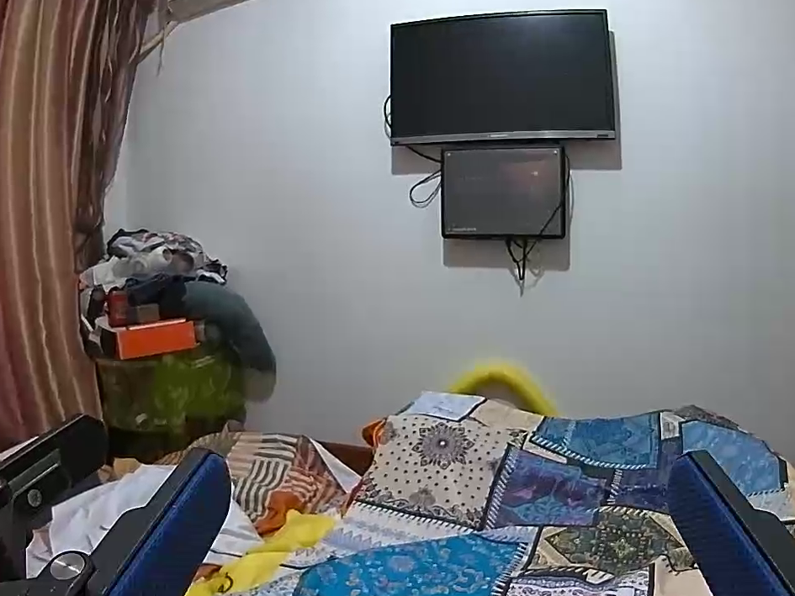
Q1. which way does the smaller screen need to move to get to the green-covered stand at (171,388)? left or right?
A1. Left

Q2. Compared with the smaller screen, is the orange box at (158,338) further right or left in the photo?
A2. Left

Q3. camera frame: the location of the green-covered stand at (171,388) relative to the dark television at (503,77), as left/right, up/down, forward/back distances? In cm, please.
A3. Left 110.5 centimeters / down 100.3 centimeters / forward 3.6 centimeters

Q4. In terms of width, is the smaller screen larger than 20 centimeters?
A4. Yes

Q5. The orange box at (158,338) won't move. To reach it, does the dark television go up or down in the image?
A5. Down

